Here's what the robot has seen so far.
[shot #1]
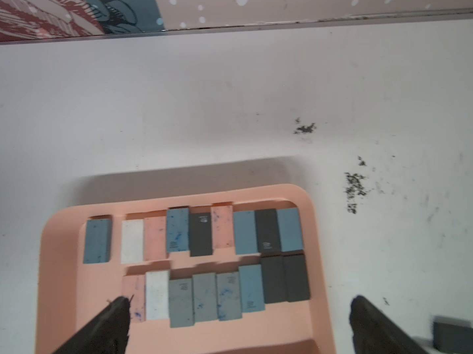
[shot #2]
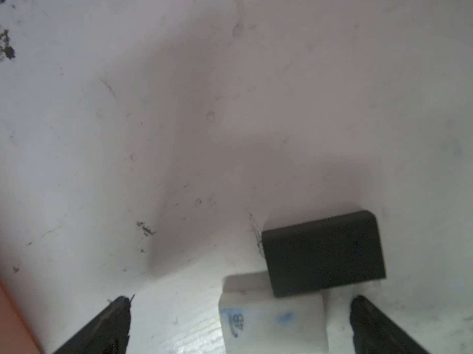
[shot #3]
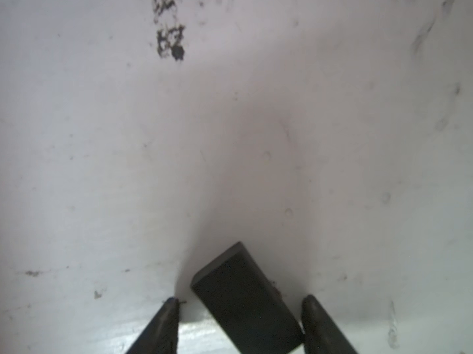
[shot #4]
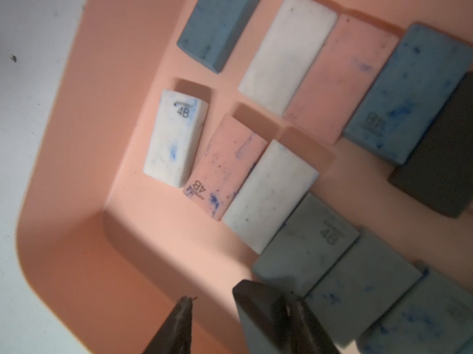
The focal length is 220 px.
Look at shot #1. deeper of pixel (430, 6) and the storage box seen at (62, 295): Pixel (430, 6).
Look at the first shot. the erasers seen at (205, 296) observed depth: 233 millimeters.
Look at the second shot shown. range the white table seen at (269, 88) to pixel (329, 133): 30 millimeters.
